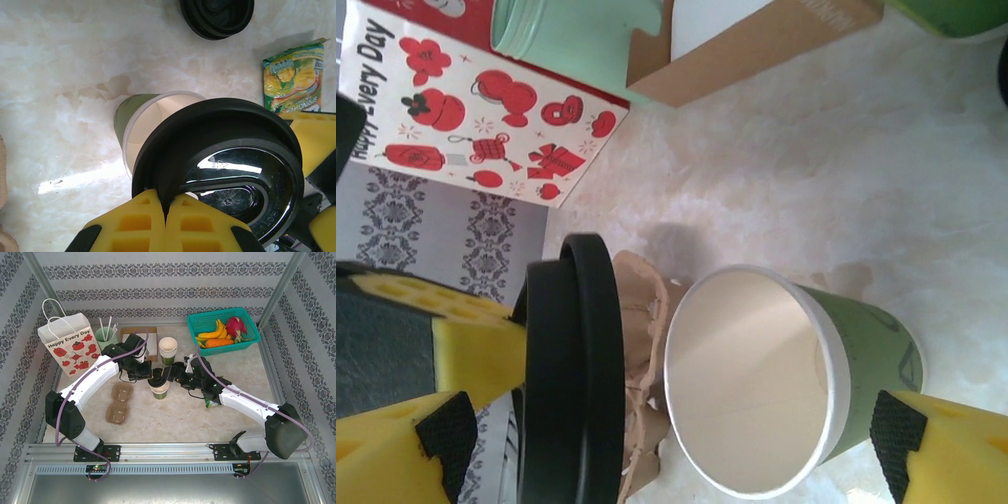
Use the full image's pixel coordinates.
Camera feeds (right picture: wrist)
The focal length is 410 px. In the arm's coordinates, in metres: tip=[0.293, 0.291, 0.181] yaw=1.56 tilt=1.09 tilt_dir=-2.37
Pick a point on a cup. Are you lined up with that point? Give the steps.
Cup: pixel (756, 388)
Going straight down, the gripper lands at: (842, 393)
Offset right in the image ≈ -0.066 m
Offset up in the image ≈ -0.005 m
Image right, in the arm's axes = (cos(yaw), sin(yaw)) = (cos(1.56), sin(1.56)) = (0.011, 1.000)
Image up, in the arm's axes = (-sin(yaw), cos(yaw)) = (-1.000, 0.011)
Move = offset right × image right + offset up × image up = -0.066 × (0.011, 1.000) + (-0.005) × (-1.000, 0.011) = (0.004, -0.066) m
New position = tip + move = (0.293, 0.291) + (0.004, -0.066) = (0.297, 0.225) m
Length of the move = √(0.004² + (-0.066)²) = 0.066 m
Lined up (within 0.02 m)? 0.066 ≥ 0.02, so no
